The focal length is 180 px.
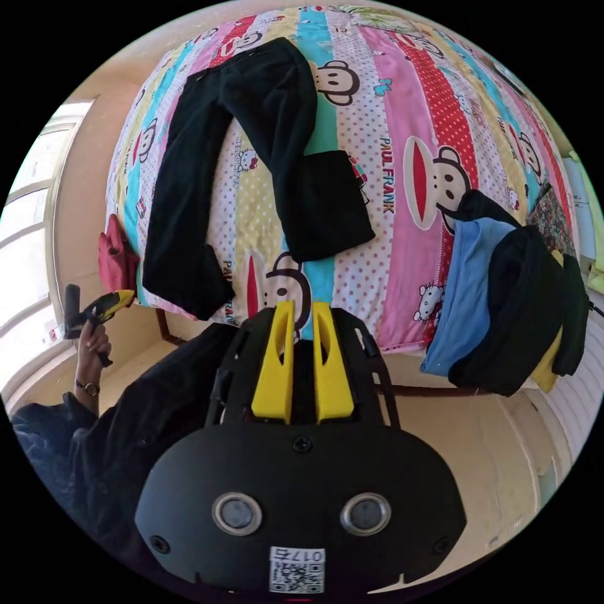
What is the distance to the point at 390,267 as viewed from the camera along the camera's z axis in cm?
34.5

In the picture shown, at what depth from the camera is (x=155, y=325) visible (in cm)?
152.8

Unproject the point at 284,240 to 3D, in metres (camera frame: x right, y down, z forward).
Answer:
(-0.042, -0.152, 0.375)

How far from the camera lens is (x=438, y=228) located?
29.5 centimetres

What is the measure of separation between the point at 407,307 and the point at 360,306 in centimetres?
11.0

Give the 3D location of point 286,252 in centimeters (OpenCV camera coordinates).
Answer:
(-3.6, -12.6, 38.1)

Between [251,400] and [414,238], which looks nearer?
[251,400]

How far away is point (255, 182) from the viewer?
0.34m

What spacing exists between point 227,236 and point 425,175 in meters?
0.49

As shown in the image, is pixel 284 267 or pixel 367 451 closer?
pixel 367 451

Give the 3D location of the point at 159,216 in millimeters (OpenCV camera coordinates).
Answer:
(-432, -279, 381)

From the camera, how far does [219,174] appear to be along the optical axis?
13.51 inches

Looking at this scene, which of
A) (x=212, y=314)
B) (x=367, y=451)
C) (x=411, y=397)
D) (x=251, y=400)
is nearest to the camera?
(x=367, y=451)

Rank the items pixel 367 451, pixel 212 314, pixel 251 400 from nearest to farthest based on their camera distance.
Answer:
pixel 367 451 → pixel 251 400 → pixel 212 314

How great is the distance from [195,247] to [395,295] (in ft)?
1.69

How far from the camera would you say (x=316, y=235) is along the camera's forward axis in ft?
1.11

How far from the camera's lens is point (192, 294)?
434 millimetres

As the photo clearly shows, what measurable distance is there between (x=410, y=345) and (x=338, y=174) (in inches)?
16.38

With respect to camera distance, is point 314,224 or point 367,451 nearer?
point 367,451

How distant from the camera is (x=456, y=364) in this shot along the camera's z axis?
0.27 m

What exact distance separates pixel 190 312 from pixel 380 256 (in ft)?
1.71

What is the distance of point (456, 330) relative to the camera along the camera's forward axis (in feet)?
0.86

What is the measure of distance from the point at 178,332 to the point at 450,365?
2.16m
